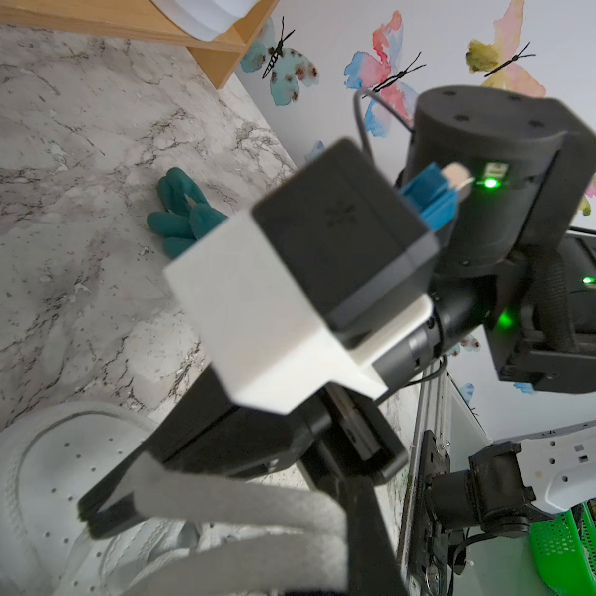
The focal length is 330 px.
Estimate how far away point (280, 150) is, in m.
0.54
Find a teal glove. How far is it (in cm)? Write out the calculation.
Location: (189, 218)
Endpoints: (156, 233), (200, 191)
Apparent size = sqrt((200 - 156)^2 + (233 - 191)^2) = 61 px
True size ≈ 5.4 cm
Depth = focal length * true size / apparent size = 330 * 5.4 / 61 = 29.2 cm
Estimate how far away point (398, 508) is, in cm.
42.1
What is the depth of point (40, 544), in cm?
13.7
